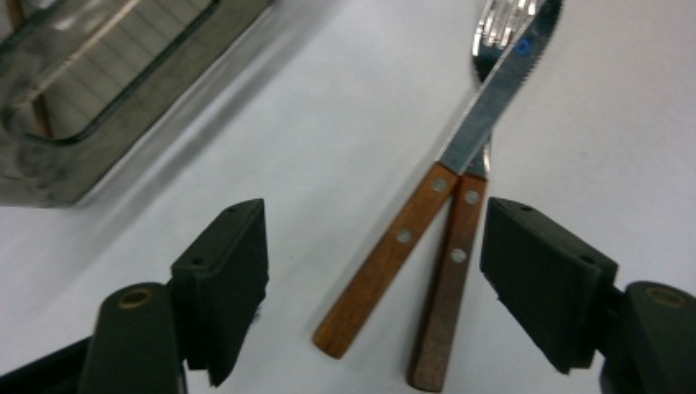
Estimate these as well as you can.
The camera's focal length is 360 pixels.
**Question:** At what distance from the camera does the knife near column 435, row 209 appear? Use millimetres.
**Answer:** 162mm.

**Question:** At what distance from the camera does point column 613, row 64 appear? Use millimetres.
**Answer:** 176mm.

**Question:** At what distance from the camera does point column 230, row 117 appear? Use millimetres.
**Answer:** 168mm.

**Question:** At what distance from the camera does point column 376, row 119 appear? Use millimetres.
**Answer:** 171mm.

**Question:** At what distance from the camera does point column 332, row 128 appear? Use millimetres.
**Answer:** 170mm.

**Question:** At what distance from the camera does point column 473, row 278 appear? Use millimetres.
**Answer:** 168mm.

